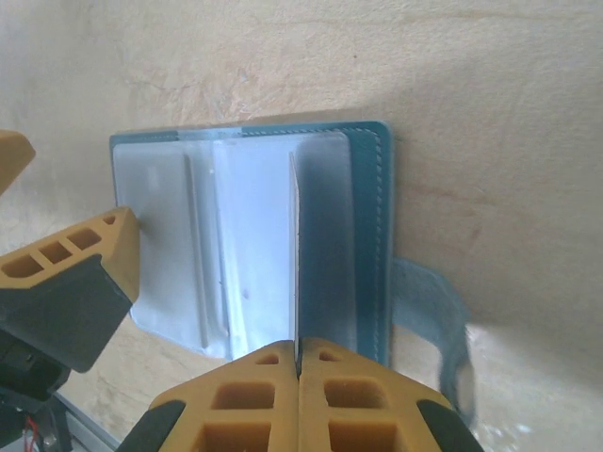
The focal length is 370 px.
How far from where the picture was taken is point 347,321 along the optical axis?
0.407 feet

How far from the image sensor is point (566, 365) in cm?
9.2

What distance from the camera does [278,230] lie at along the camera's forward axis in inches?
5.32

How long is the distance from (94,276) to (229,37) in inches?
4.05

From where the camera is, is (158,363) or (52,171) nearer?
(158,363)

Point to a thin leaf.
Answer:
[294,245]

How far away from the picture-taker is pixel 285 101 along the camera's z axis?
128 mm

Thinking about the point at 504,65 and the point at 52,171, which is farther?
the point at 52,171

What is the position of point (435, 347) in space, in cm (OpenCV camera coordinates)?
(4.1, 3.7, 11.1)

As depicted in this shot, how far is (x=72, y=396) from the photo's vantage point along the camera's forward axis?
331 mm

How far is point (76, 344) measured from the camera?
14.6cm

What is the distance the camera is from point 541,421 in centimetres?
9.8

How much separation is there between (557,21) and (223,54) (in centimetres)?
10.6

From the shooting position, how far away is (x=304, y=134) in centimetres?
12.2

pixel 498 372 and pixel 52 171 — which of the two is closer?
pixel 498 372

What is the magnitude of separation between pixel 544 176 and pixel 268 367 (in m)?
0.077

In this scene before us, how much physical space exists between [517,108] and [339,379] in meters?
0.074

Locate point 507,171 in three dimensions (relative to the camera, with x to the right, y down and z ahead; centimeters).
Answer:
(5.2, -1.3, 9.1)
